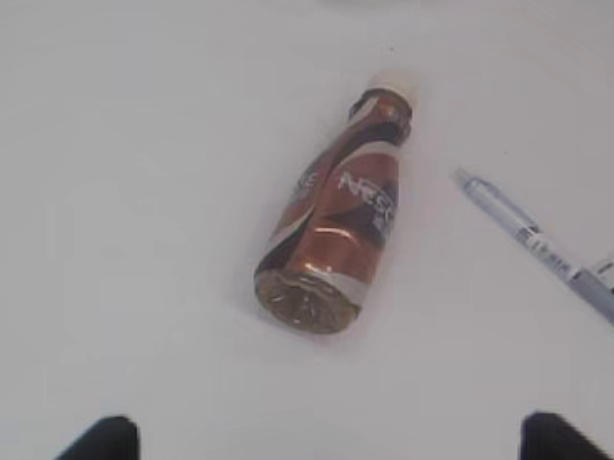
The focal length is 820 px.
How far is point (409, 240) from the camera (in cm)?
48.2
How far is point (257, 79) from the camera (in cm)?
52.1
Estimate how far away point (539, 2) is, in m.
0.591
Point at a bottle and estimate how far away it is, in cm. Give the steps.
Position in the image: (316, 272)
Edge pixels: (299, 181), (393, 224)
Apparent size = √((393 - 299)² + (224 - 181)²) = 103 px
Actual size ≈ 5.5 cm
Distance from the camera = focal length · actual size / apparent size = 820 · 5.5 / 103 = 43.8 cm
